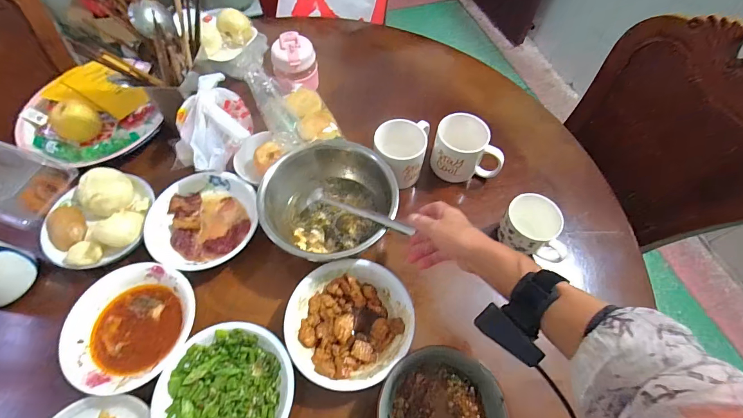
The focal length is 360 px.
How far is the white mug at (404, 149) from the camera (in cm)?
66.3
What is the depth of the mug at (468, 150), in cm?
66.0
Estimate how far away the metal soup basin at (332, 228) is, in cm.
59.3
